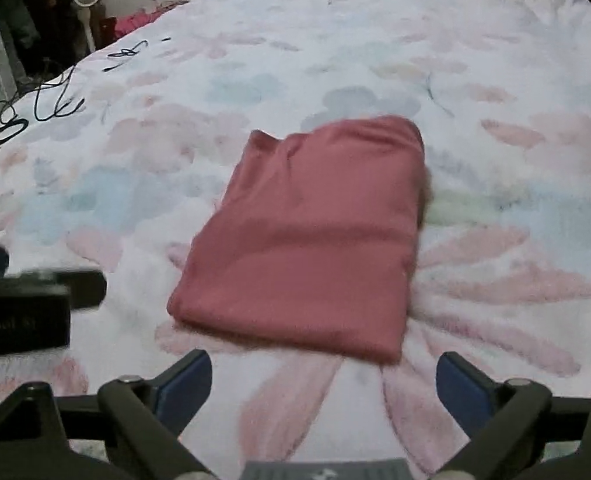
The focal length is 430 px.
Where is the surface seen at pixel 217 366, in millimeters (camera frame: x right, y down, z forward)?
(-54, 86, 289)

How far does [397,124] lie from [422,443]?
310mm

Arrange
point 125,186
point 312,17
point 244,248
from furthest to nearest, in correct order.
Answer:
1. point 312,17
2. point 125,186
3. point 244,248

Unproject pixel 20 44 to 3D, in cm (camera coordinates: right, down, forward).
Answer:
(-149.9, -105.6, 184.0)

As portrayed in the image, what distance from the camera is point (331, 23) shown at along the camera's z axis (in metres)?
1.08

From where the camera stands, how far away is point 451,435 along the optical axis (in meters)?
0.22

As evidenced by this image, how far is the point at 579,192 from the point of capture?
408mm

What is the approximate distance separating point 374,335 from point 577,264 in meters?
0.19

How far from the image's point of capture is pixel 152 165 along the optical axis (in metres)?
0.55

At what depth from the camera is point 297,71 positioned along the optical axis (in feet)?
2.58

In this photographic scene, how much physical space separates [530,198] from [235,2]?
1.55 metres

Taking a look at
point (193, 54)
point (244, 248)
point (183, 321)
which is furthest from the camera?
point (193, 54)

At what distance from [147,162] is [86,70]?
80.3cm

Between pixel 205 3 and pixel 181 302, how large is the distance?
1.74 meters

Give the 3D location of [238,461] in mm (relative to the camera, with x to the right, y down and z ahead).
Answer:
(-35, 129, 232)

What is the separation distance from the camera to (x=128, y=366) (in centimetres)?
29.5

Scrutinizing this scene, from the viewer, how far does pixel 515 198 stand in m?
0.41

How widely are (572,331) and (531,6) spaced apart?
50.39 inches

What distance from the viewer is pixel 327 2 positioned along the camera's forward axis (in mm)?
1354

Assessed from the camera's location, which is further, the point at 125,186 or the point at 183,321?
the point at 125,186

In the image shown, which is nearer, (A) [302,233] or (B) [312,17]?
(A) [302,233]

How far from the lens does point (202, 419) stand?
0.844 ft

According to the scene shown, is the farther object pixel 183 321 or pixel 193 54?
pixel 193 54
